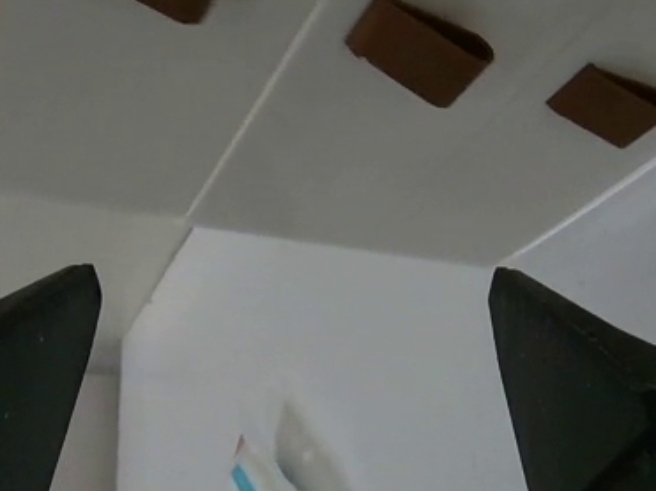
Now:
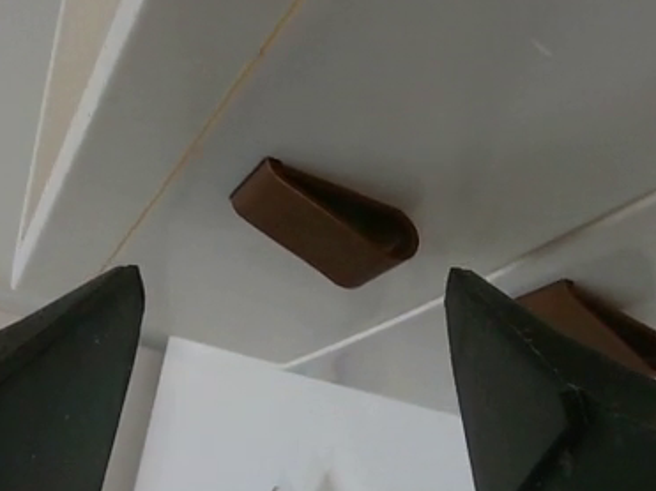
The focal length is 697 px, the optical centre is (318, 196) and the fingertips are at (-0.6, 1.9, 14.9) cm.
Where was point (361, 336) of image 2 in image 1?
[244, 129]
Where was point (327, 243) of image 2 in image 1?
out of view
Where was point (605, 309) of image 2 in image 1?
[438, 22]
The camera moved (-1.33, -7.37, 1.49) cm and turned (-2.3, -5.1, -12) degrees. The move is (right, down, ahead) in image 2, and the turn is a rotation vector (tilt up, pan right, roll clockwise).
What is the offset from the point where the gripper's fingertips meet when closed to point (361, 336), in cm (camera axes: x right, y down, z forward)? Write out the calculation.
Match in image 1: (244, 129)
Lens distortion: small
With the camera's turn undone = (244, 129) rotated by (2.3, 5.1, 12) degrees = (324, 94)
Parallax in y = 94 − 336 = -242 px
Pixels from centre = 94 − 196 = -102 px
Depth = (focal length × move down − pixels from centre × move ahead) ÷ parallax = (697 × (-7.37) − (-102) × 1.49) ÷ (-242) = (-5136.89 − (-151.98)) ÷ (-242) = -4984.91 ÷ (-242) = 20.6 cm
Right of the camera = (x − centre x) × depth ÷ focal length = (361 − 318) × 20.6 ÷ 697 = 1.3 cm
Down from the camera = (y − centre y) × depth ÷ focal length = (336 − 196) × 20.6 ÷ 697 = 4.1 cm
From the fingertips = (right, down, depth) − fingertips = (1.3, 4.1, 20.6) − (-0.6, 1.9, 14.9) = (1.9, 2.2, 5.7) cm
Between the fingers? no
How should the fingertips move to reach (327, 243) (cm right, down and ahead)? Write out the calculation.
Match in image 1: out of view, so can't triangulate
Estimated depth ≈ 14.5 cm
Right of the camera = (x − centre x) × depth ÷ focal length = (327 − 318) × 14.5 ÷ 697 = 0.2 cm
Down from the camera = (y − centre y) × depth ÷ focal length = (243 − 196) × 14.5 ÷ 697 = 1.0 cm
From the fingertips = (right, down, depth) − fingertips = (0.2, 1.0, 14.5) − (-0.6, 1.9, 14.9) = (0.8, -0.9, -0.4) cm
Between the fingers? yes
